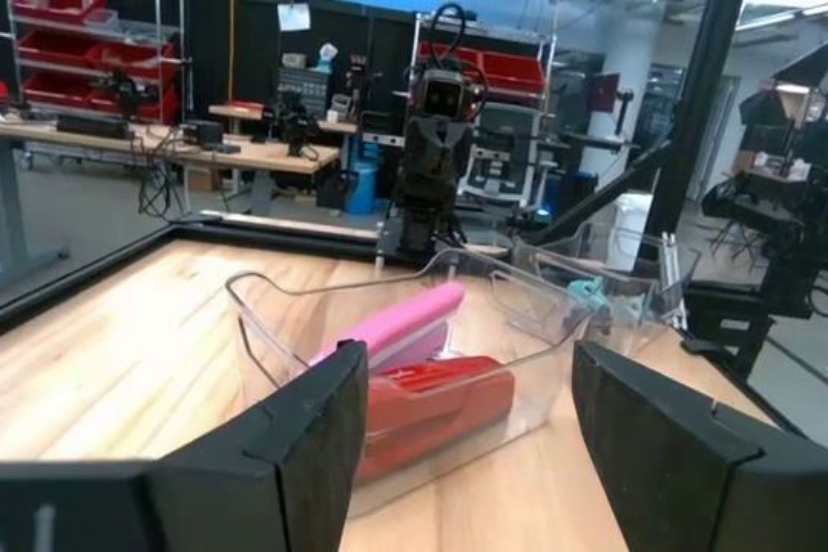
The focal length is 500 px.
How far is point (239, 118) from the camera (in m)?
4.34
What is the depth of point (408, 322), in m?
0.41
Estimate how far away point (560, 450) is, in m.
0.40
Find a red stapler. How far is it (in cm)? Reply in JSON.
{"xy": [422, 416], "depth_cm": 33.7}
